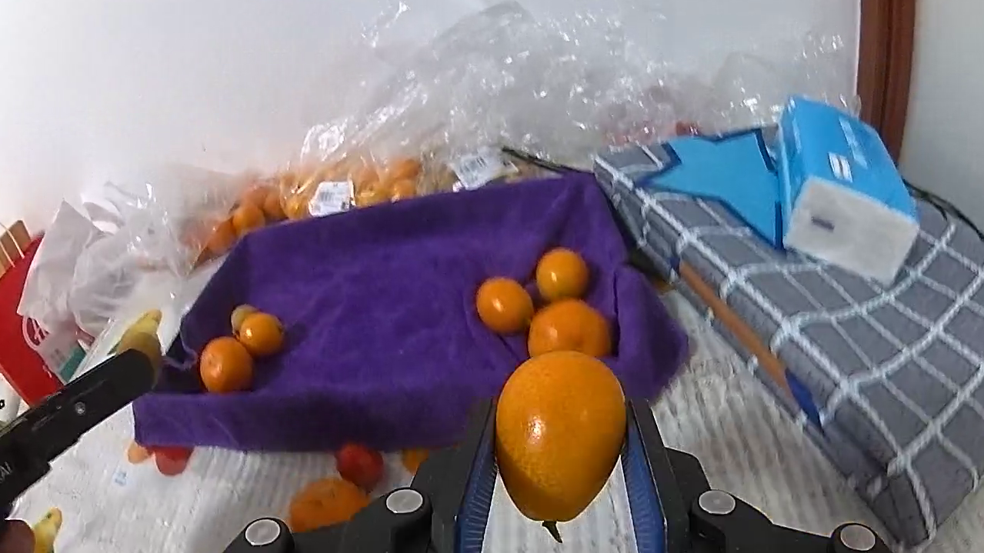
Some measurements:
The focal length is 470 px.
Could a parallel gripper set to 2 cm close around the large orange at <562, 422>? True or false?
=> false
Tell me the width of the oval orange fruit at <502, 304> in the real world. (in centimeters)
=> 3.5
